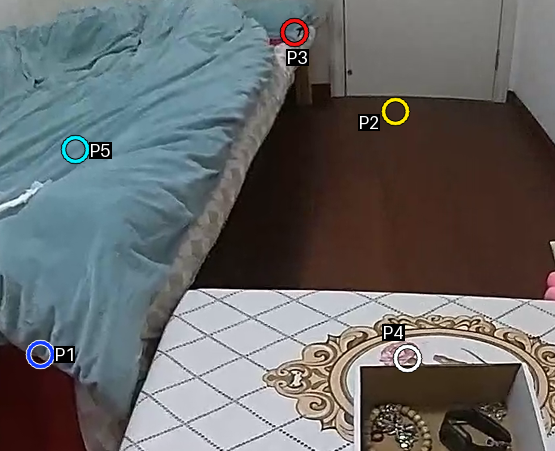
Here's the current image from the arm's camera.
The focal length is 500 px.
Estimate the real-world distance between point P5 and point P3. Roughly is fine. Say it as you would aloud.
one hundred twenty-five centimetres

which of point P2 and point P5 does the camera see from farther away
point P2

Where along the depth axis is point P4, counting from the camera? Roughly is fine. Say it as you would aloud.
fifty-seven centimetres

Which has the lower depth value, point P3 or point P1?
point P1

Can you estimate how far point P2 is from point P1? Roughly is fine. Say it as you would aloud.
two hundred nineteen centimetres

